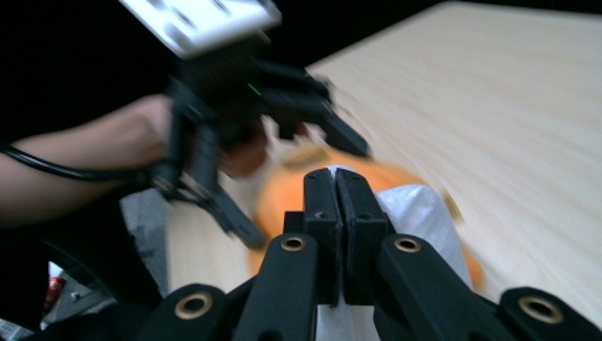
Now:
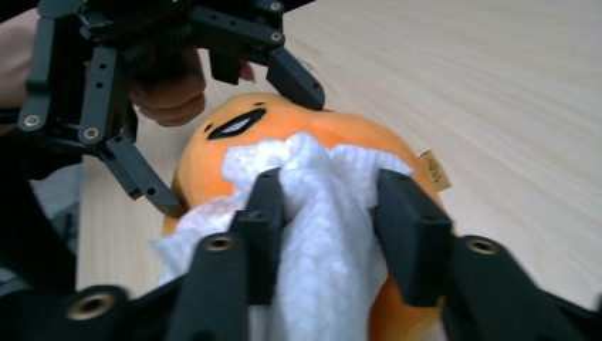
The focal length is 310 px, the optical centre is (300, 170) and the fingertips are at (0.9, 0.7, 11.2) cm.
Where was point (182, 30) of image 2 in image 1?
[257, 108]
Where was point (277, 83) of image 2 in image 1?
[326, 137]
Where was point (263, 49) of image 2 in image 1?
[316, 114]
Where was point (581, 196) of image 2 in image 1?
[587, 232]
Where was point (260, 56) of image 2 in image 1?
[314, 119]
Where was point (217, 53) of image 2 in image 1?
[278, 118]
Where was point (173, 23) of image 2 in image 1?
[251, 103]
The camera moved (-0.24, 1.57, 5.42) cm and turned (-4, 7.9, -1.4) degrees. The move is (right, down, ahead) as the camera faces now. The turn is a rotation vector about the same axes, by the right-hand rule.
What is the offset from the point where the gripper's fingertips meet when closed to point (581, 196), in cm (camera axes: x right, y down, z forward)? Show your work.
In image 1: (587, 232)
Lens distortion: small
Corrected for the turn = (587, 232) rotated by (4, -7.9, 1.4) degrees = (513, 210)
Parallax in x = 513 - 581 = -68 px
Pixels from centre = 513 - 300 = 213 px
Depth = (focal length * move right - pixels from centre * move ahead) / parallax = (310 * (-0.24) - 213 * 5.42) / (-68) = (-74.4 - 1154.46) / (-68) = -1228.86 / (-68) = 18.1 cm
Right of the camera: about 16.6 cm
Down from the camera: about 1.6 cm
From the fingertips = (right, down, depth) - fingertips = (16.6, 1.6, 18.1) - (0.9, 0.7, 11.2) = (15.7, 0.9, 6.9) cm
Between the fingers? no
